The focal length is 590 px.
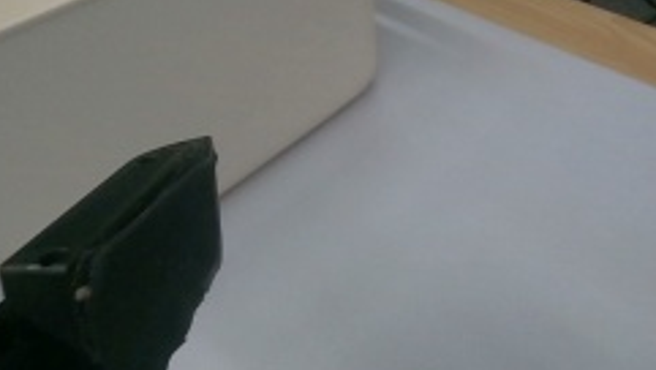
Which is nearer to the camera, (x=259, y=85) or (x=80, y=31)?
(x=80, y=31)

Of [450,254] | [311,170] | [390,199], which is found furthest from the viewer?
[311,170]

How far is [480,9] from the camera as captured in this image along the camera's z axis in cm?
48.5

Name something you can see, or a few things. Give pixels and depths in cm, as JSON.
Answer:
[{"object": "bin", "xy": [104, 69], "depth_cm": 24.6}]

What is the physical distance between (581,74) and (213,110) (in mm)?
242

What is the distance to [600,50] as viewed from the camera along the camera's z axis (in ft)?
1.40

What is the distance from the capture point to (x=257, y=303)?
11.74 inches

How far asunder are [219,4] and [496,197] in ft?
0.57

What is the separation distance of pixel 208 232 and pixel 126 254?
0.067 feet

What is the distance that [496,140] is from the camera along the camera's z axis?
34.9 cm

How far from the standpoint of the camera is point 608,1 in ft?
4.97

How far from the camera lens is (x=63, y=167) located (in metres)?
0.26

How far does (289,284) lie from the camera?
302mm

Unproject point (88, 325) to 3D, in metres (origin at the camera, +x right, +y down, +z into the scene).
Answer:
(-0.024, 0.014, 0.066)

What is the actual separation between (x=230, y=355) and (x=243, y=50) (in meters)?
0.14

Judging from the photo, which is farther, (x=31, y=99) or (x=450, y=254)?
(x=450, y=254)

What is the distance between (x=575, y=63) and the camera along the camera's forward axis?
1.265 ft

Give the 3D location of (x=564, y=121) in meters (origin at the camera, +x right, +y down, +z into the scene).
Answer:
(0.147, -0.039, 0.351)
